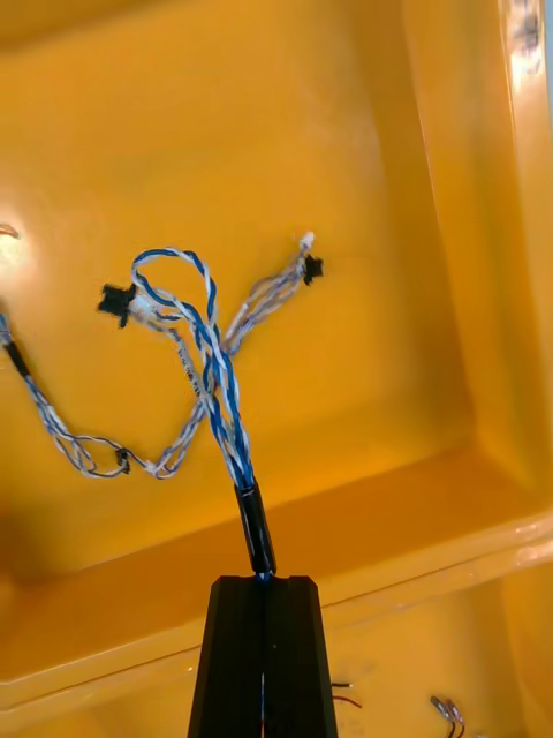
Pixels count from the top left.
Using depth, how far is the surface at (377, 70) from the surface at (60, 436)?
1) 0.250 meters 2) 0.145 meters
1)
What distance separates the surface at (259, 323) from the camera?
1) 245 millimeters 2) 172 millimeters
1)
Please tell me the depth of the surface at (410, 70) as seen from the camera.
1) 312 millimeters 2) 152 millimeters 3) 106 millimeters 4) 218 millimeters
4)
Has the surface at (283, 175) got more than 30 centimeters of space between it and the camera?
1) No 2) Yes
1)
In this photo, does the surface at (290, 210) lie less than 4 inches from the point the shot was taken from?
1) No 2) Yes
1)
